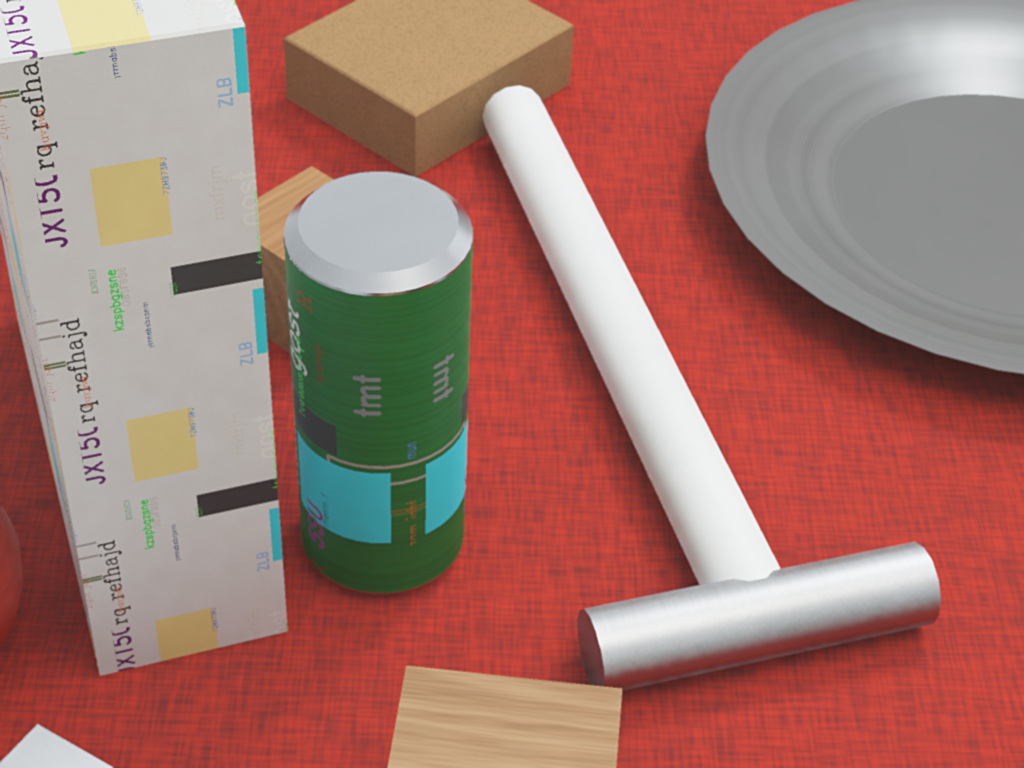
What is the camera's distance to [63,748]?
0.527 meters

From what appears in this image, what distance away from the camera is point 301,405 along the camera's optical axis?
22.11 inches

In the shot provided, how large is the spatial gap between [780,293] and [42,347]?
325 mm

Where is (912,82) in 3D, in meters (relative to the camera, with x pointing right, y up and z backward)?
(0.172, 0.130, -0.815)

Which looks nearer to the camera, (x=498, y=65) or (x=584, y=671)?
(x=584, y=671)

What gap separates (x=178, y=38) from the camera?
43.7 centimetres

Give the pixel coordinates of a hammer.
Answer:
[686, 468]

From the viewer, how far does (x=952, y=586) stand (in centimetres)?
61.8

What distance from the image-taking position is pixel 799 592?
579 millimetres

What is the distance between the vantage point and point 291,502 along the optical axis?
0.634 m

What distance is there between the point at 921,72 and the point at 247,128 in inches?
17.25

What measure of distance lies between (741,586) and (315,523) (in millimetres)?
133

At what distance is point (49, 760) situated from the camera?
1.719ft

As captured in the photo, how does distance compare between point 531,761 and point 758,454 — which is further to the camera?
point 758,454

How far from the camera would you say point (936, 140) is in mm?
790

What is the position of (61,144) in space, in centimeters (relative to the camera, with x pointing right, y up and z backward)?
(-10.6, 5.6, -44.6)

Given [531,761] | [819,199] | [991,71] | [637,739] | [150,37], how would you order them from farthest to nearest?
[991,71] → [819,199] → [637,739] → [531,761] → [150,37]

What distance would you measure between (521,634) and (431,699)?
3.75 inches
